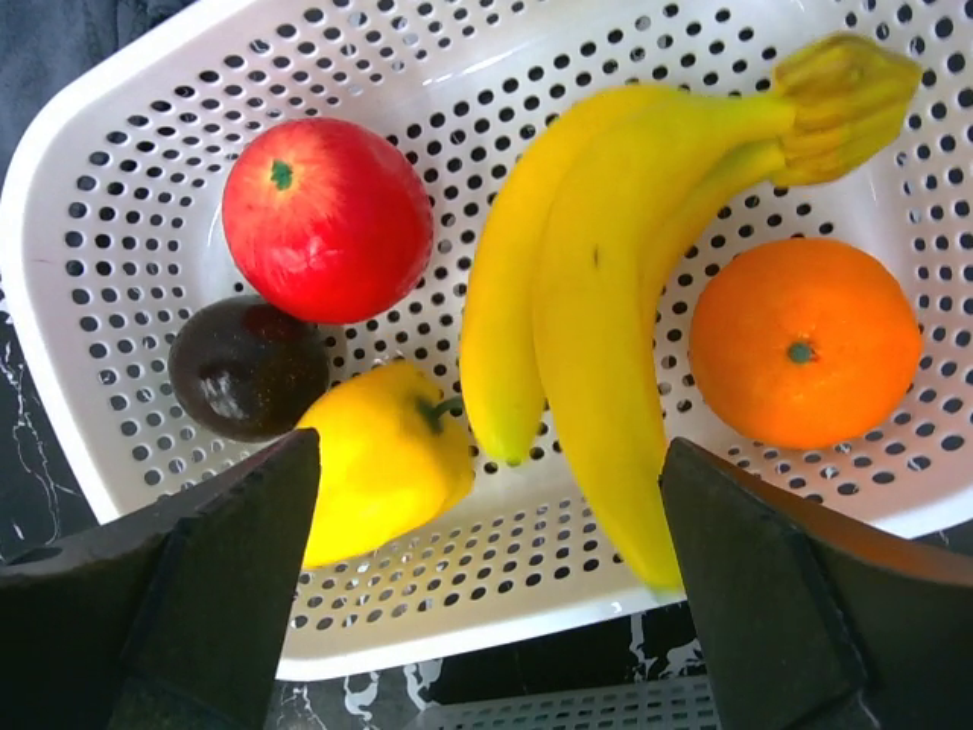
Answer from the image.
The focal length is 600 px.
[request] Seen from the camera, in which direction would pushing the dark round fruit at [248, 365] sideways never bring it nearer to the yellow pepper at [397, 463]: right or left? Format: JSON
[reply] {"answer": "left"}
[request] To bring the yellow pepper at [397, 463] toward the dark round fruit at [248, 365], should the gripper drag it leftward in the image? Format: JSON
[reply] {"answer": "yes"}
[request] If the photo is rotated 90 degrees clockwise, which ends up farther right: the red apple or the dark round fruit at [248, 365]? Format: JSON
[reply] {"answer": "the red apple"}
